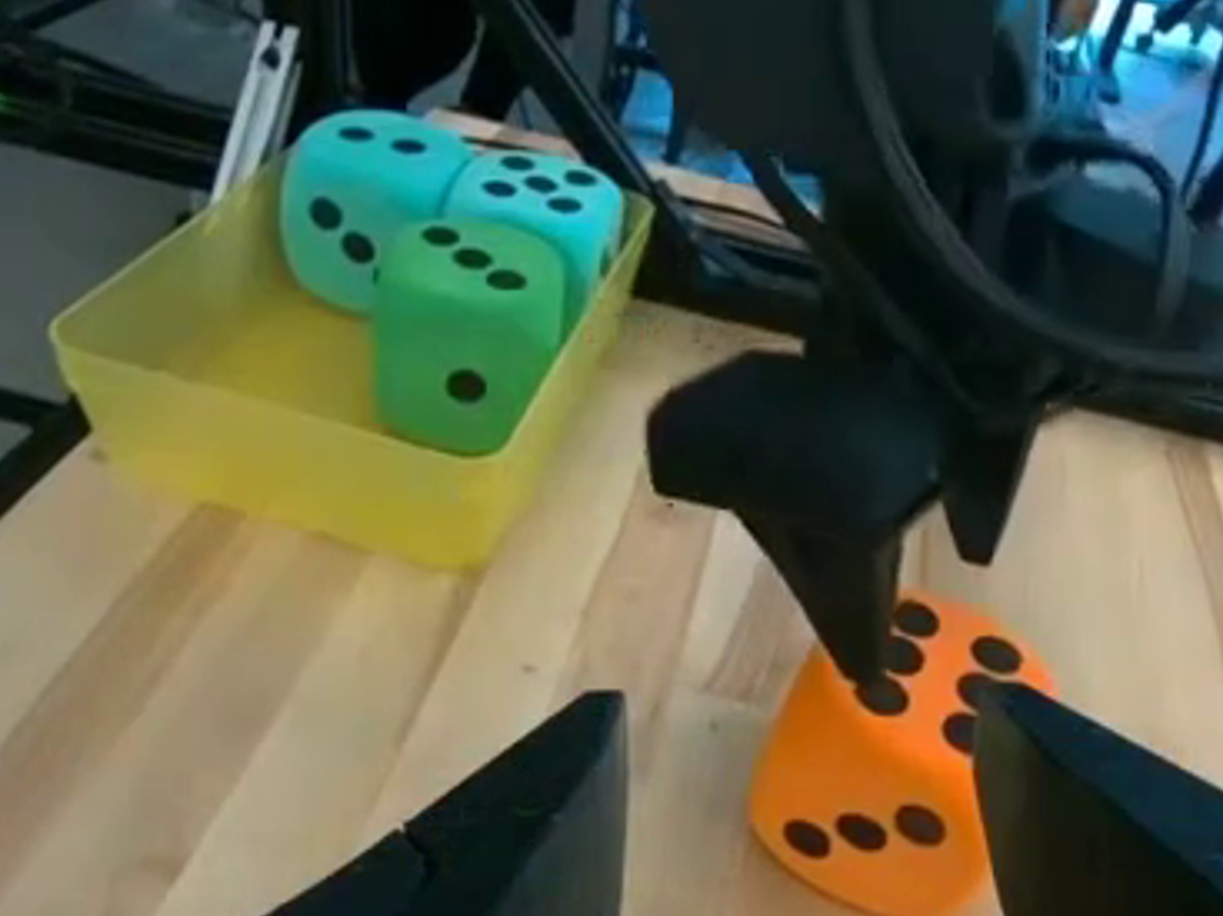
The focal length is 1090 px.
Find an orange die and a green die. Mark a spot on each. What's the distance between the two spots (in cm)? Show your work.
Orange die: at (864, 801), depth: about 33.1 cm
Green die: at (471, 274), depth: about 45.5 cm
Offset in the image plane: about 24.4 cm
Depth offset = 45.5 - 33.1 = 12.4 cm
Straight-line distance = sqrt(offset in the image plane^2 + depth offset^2) = sqrt(24.4^2 + 12.4^2) = 27.4 cm
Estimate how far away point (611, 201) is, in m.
0.539
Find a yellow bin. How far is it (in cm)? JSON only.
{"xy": [181, 421], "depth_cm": 42.1}
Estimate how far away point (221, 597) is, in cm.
41.6
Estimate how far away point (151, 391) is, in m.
0.414
